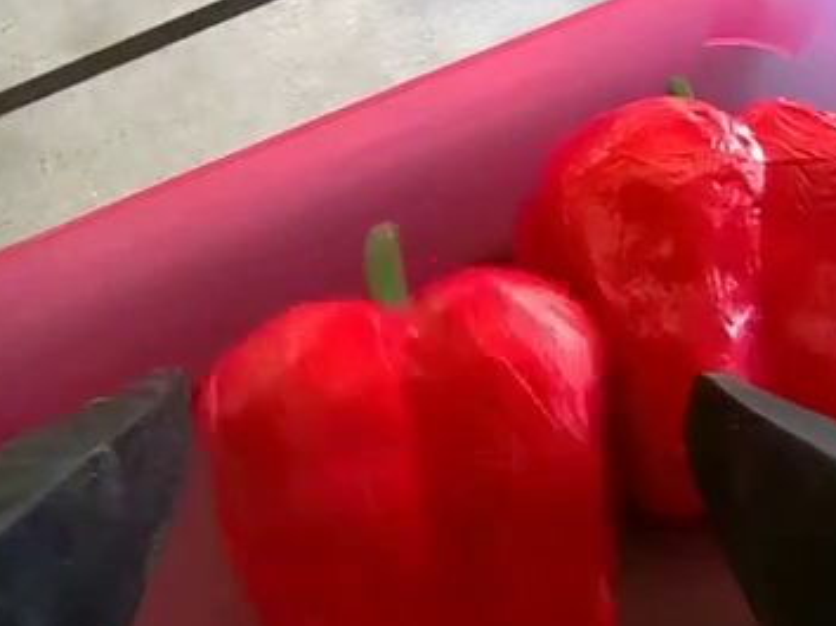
### How close are the fingertips to the red bell pepper @ (400, 414), distance-wise, in centimetres? Just the number.
0.9

